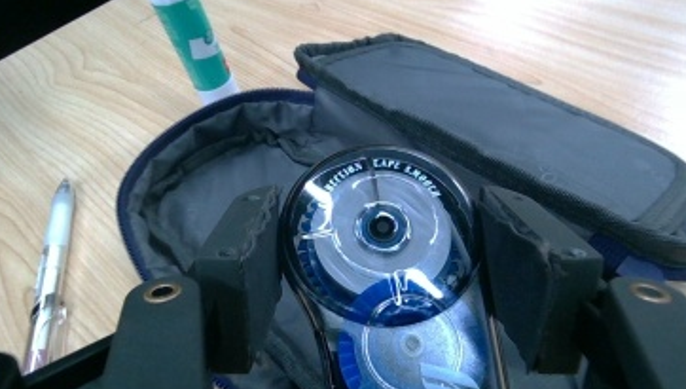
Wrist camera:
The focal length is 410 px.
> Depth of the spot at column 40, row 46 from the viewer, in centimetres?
Its depth is about 38.3 cm.
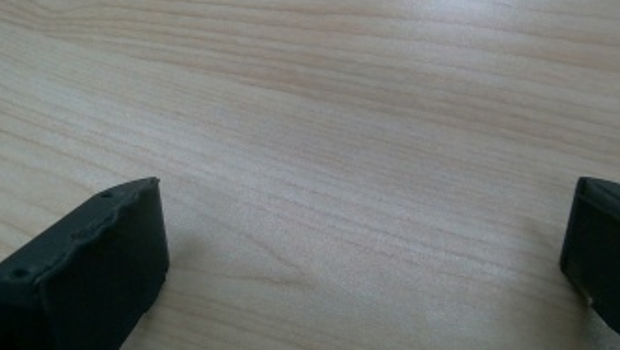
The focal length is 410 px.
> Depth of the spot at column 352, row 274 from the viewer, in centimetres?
Its depth is about 9.7 cm.
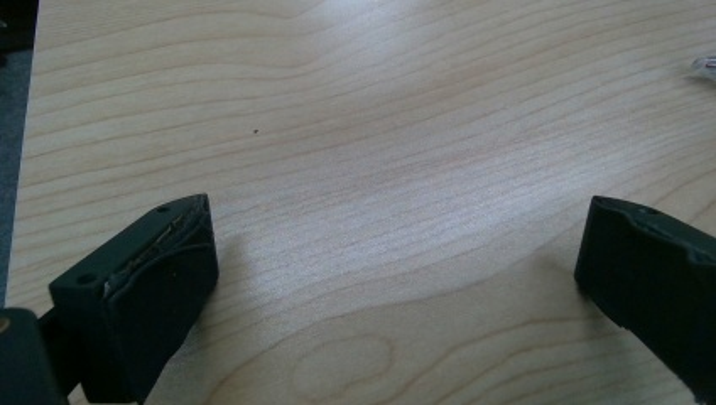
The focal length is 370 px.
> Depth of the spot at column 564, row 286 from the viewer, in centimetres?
Its depth is about 9.5 cm.
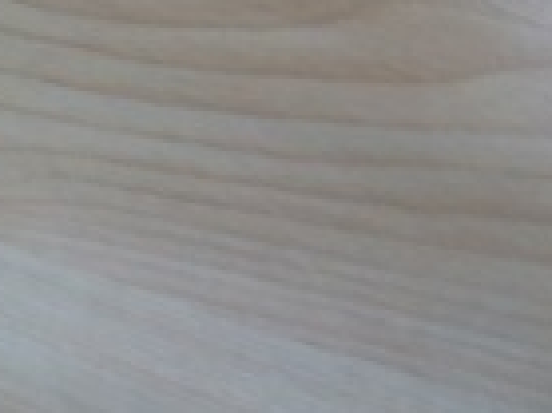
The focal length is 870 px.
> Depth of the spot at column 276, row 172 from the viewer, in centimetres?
Its depth is about 17.2 cm.
